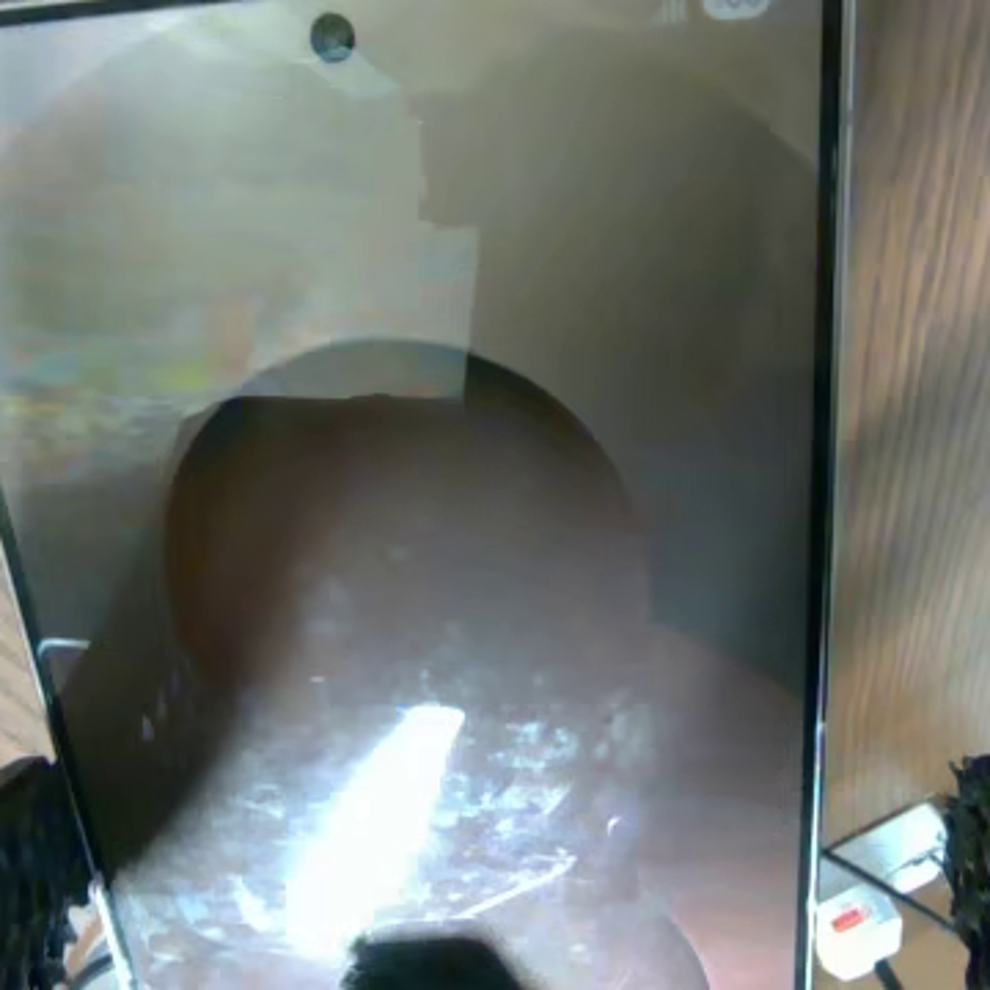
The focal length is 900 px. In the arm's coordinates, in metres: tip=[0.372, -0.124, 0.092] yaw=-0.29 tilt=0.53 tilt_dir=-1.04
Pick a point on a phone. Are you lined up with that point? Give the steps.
Phone: at (380, 257)
Where the gripper would land: (503, 812)
Offset right in the picture ~ -0.001 m
Offset up in the picture ~ 0.055 m
Picture right, in the arm's axes = (cos(yaw), sin(yaw)) = (cos(-0.29), sin(-0.29)) = (0.958, -0.286)
Picture up, in the arm's axes = (-sin(yaw), cos(yaw)) = (0.286, 0.958)
Move = offset right * picture right + offset up * picture up = -0.001 * (0.958, -0.286) + 0.055 * (0.286, 0.958) = (0.015, 0.053) m
New position = tip + move = (0.372, -0.124) + (0.015, 0.053) = (0.387, -0.071) m
Distance to move = sqrt(0.015**2 + 0.053**2) = 0.055 m
Lined up (within 0.02 m)? 0.055 >= 0.02, so no
